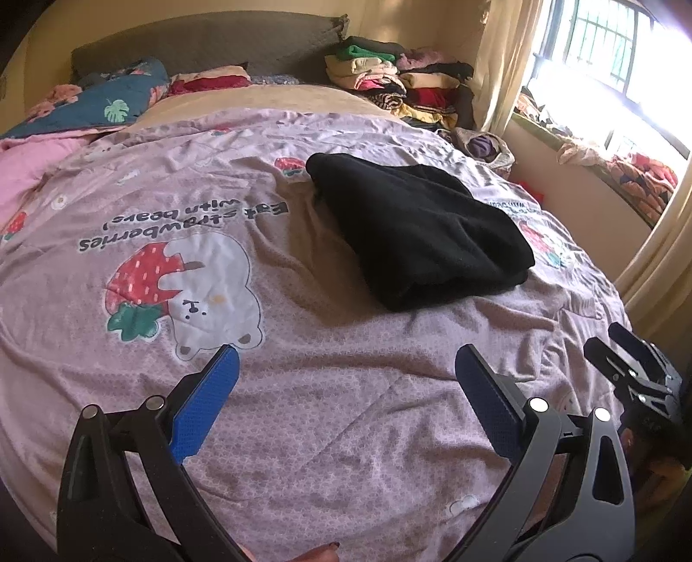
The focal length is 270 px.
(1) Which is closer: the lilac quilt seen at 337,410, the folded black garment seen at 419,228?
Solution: The lilac quilt is closest.
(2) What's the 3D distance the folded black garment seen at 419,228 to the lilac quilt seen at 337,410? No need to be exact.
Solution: Roughly 15 cm in a straight line.
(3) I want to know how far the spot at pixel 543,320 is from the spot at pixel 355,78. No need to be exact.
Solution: It comes to 167 cm.
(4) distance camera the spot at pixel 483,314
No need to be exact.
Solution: Roughly 23 cm from the viewpoint.
